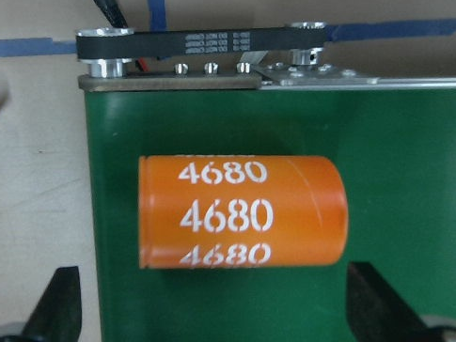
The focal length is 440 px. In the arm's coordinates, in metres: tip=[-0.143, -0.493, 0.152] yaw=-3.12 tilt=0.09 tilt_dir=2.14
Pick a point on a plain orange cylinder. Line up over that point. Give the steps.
Plain orange cylinder: at (215, 210)
Going straight down, the gripper lands at: (207, 266)
Error right in the image ≈ 0.003 m
Error up in the image ≈ 0.022 m
Image right, in the arm's axes = (cos(yaw), sin(yaw)) = (cos(-3.12), sin(-3.12)) = (-1.000, -0.022)
Image up, in the arm's axes = (-sin(yaw), cos(yaw)) = (0.022, -1.000)
Move = error right × image right + error up × image up = 0.003 × (-1.000, -0.022) + 0.022 × (0.022, -1.000) = (-0.003, -0.022) m
New position = tip + move = (-0.143, -0.493) + (-0.003, -0.022) = (-0.146, -0.515) m
Distance to move = √((-0.003)² + (-0.022)²) = 0.022 m
Lined up before moving (within 0.02 m)? 0.022 ≥ 0.02, so no
